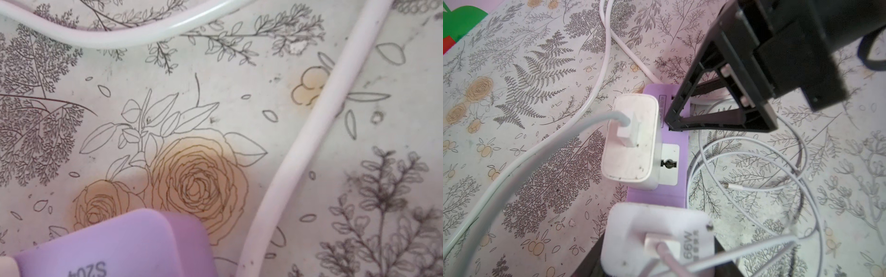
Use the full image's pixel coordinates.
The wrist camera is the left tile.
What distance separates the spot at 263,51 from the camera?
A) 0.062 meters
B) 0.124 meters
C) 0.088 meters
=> B
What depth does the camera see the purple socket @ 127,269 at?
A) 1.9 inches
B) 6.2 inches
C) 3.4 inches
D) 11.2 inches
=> C
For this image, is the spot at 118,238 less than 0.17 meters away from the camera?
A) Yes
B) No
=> A
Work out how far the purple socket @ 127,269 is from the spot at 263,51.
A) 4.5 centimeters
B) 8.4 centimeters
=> B
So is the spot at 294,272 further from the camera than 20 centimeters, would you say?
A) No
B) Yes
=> A
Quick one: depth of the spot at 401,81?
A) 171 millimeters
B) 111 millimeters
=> B
